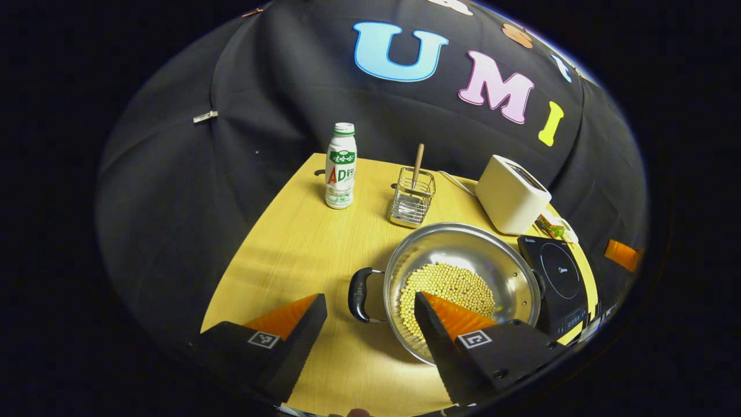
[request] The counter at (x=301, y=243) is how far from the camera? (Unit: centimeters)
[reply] 31.4 cm
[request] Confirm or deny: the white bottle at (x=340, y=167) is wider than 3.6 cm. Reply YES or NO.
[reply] YES
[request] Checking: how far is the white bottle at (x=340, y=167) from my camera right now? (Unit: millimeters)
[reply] 343 mm
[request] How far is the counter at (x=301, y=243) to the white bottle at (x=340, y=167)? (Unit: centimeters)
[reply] 17.7 cm
